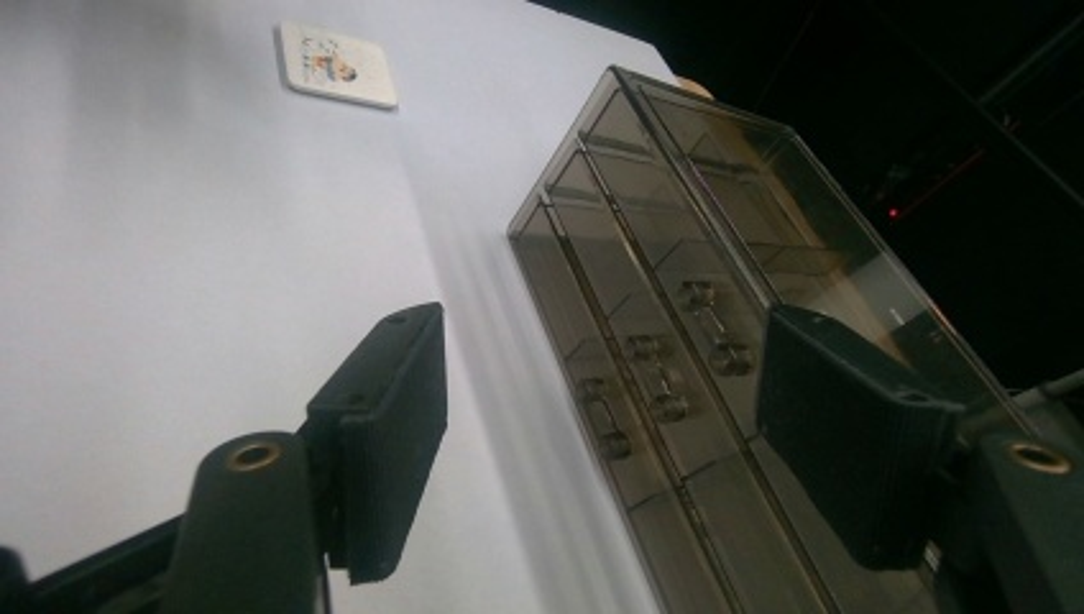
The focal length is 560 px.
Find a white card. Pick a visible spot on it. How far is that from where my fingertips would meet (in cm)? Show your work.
Where the fingertips would meet: pixel (585, 339), depth ~ 11.2 cm
White card: pixel (336, 65), depth ~ 30.5 cm
Forward = object depth - fingertip depth = 30.5 - 11.2 = 19.3 cm
Right of the fingertips ~ -12.2 cm
Down from the fingertips ~ -14.0 cm
Distance = sqrt(forward**2 + right**2 + down**2) = sqrt(19.3**2 + (-12.2)**2 + (-14.0)**2) = 26.8 cm
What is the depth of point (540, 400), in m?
0.243
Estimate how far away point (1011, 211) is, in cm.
148.0
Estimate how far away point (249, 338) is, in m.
0.197
